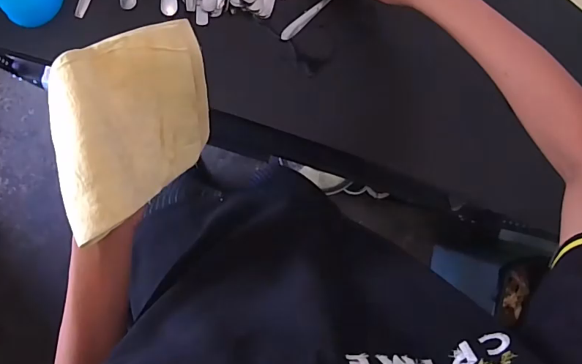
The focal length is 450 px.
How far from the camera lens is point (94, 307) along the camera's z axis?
39.5 cm

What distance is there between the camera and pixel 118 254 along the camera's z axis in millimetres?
403

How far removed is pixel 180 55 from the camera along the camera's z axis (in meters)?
0.41

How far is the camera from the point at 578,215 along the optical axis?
30.3 cm

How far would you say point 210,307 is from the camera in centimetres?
35.7

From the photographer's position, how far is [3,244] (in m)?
1.38

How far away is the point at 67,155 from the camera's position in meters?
0.36

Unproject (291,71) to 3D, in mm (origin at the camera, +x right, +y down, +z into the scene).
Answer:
(2, -133, 532)

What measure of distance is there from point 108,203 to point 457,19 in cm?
37.6

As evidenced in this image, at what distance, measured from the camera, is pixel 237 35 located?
1.671ft

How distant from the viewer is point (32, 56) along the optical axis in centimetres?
46.1

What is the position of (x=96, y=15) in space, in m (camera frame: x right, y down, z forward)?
(-0.220, -0.194, 0.460)

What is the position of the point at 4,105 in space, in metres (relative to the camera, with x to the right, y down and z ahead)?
(-0.989, -0.269, 1.324)
